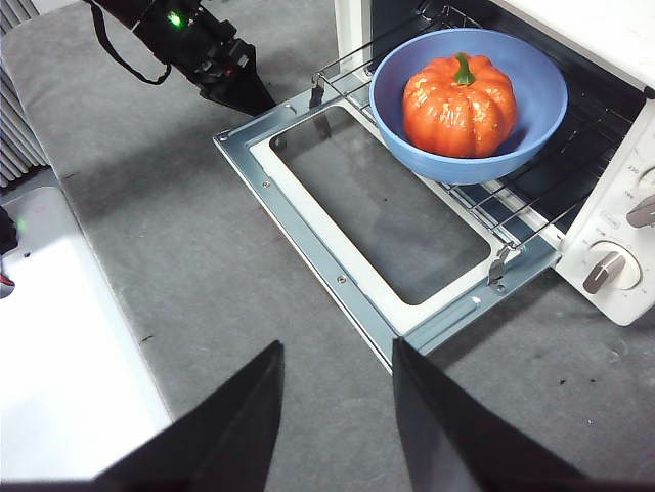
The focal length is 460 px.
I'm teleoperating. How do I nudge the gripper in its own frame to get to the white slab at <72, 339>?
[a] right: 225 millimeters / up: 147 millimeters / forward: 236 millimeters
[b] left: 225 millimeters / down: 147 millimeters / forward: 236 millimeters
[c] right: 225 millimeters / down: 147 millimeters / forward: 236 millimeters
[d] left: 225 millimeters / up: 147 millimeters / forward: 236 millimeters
b
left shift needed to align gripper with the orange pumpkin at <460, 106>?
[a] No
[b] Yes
a
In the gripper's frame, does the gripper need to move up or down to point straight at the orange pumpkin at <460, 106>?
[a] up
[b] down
a
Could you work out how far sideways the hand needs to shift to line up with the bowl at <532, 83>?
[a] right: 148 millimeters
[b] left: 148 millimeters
a
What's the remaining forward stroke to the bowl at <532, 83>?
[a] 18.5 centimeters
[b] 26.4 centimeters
b
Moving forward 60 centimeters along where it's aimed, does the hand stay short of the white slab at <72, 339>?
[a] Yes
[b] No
b
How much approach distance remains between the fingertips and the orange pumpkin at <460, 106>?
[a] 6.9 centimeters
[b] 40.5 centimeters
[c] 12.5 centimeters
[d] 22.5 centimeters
d
